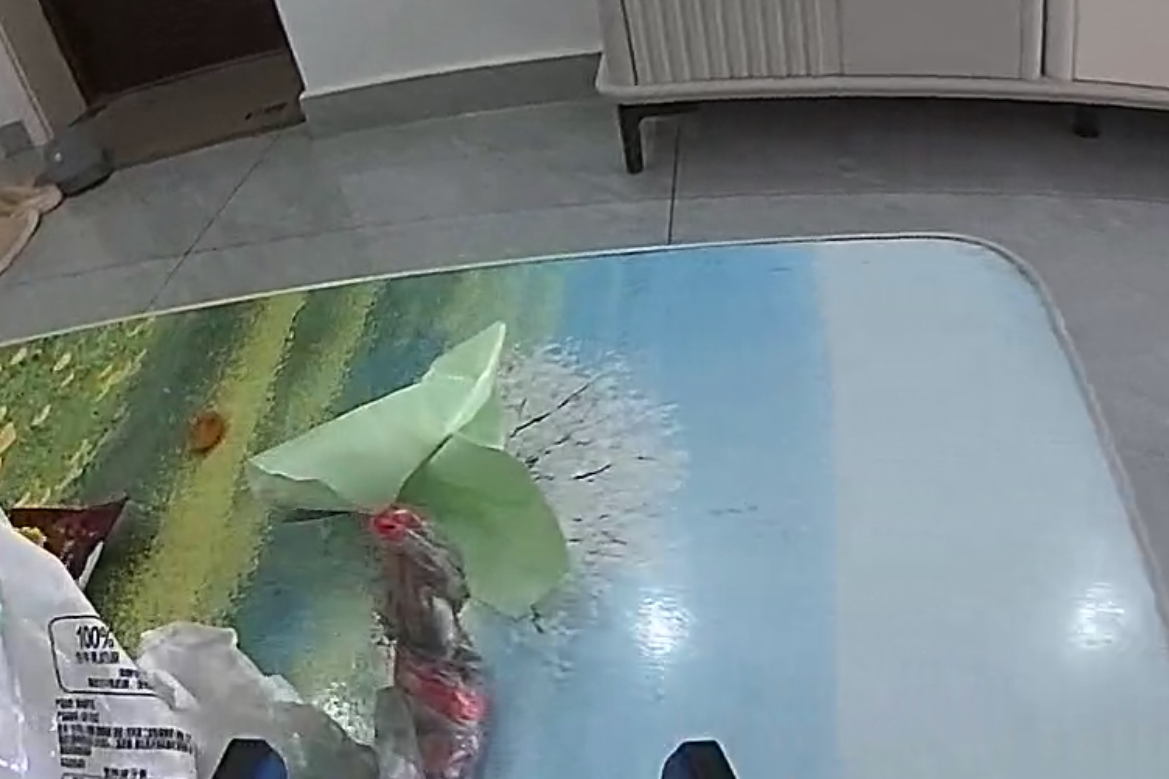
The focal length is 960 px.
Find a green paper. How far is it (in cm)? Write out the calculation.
Position in the image: (425, 445)
Edge pixels: (375, 402), (486, 602)
Size in the image = √((486 − 375)² + (602 − 402)²) = 229 px
True size ≈ 6.3 cm
Distance from the camera = focal length × true size / size in the image = 960 × 6.3 / 229 = 26.4 cm
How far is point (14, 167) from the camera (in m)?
2.219
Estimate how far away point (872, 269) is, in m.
0.318
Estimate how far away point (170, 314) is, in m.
0.414
